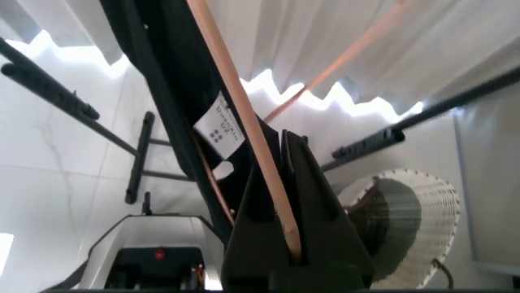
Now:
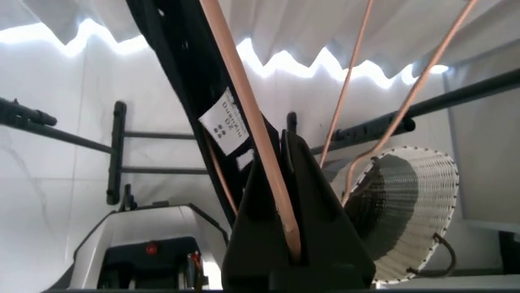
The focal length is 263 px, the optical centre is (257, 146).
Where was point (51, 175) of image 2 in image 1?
[80, 171]
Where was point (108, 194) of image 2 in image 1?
[127, 194]
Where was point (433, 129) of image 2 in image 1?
[443, 168]
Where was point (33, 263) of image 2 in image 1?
[51, 250]
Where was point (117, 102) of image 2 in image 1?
[147, 112]
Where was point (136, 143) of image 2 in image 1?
[159, 150]
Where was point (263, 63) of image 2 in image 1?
[280, 93]
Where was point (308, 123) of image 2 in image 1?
[318, 146]
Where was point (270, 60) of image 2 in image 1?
[286, 90]
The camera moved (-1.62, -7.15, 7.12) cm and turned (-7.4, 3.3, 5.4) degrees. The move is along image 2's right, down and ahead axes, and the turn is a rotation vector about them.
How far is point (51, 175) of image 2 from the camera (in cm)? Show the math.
Match in image 1: (80, 171)
Lens distortion: small
Without the rotation = (80, 171) rotated by (7.4, -3.3, -5.4) degrees = (60, 155)
Disparity in y = 155 − 175 = -20 px
Pixels from centre = 155 − 146 = 9 px
Depth = (focal length × move down − pixels from centre × move ahead) / disparity = (263 × (-7.15) − 9 × 7.12) / (-20) = (-1880.45 − 64.08) / (-20) = -1944.53 / (-20) = 97.2 cm
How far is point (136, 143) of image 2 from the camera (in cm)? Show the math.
Match in image 1: (159, 150)
Lens distortion: small
Without the rotation = (159, 150) rotated by (7.4, -3.3, -5.4) degrees = (140, 126)
Disparity in y = 126 − 143 = -17 px
Pixels from centre = 126 − 146 = -20 px
Depth = (focal length × move down − pixels from centre × move ahead) / disparity = (263 × (-7.15) − (-20) × 7.12) / (-17) = (-1880.45 − (-142.4)) / (-17) = -1738.05 / (-17) = 102.2 cm
